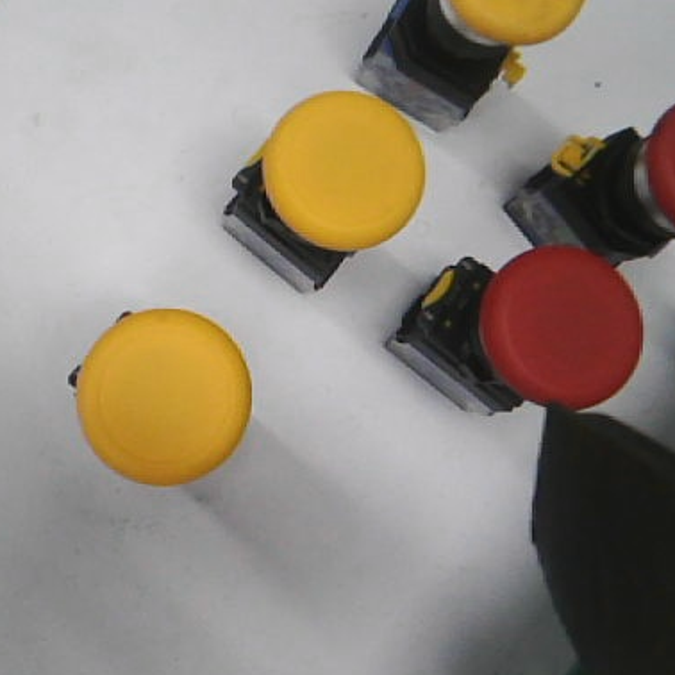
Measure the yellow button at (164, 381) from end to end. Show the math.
Actual size ≈ 3.7 cm
Edge pixels: (164, 309), (164, 484)
Size in the image = 484 - 309 = 175 px
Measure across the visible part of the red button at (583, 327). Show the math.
Actual size ≈ 3.7 cm
Edge pixels: (481, 327), (641, 327)
Size in the image = 641 - 481 = 160 px
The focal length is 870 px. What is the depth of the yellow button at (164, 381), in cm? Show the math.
Depth = focal length * actual size / size in the image = 870 * 3.7 / 175 = 18.4 cm
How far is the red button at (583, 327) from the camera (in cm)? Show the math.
Depth = focal length * actual size / size in the image = 870 * 3.7 / 160 = 20.1 cm
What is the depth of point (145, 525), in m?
0.26
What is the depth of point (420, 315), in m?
0.24
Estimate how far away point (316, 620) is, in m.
0.26
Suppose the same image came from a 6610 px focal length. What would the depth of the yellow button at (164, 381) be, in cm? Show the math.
Depth = focal length * actual size / size in the image = 6610 * 3.7 / 175 = 139.8 cm
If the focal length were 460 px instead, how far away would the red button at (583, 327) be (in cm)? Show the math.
Depth = focal length * actual size / size in the image = 460 * 3.7 / 160 = 10.6 cm
